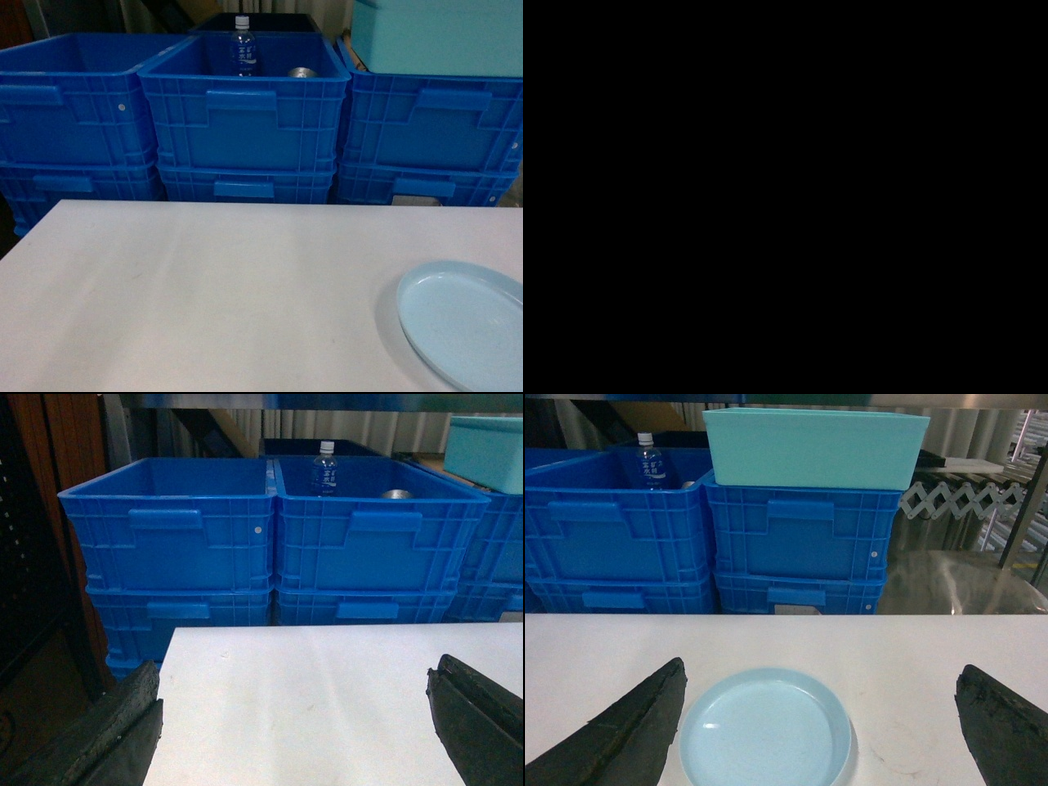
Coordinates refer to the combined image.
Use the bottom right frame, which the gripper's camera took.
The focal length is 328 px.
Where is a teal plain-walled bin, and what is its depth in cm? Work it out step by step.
Pixel: (815, 447)
Endpoints: (710, 445), (918, 451)
Size in pixels = √((918 - 710)² + (451 - 445)²) = 208 px
Real size ≈ 29.9 cm
Depth = focal length × real size / size in pixels = 328 × 29.9 / 208 = 47.1 cm
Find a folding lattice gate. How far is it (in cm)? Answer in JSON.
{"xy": [958, 495], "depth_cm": 137.0}
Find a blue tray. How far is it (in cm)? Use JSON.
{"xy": [766, 729], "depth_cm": 37.1}
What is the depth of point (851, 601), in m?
0.599
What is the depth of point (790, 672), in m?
0.437
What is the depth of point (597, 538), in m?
0.510
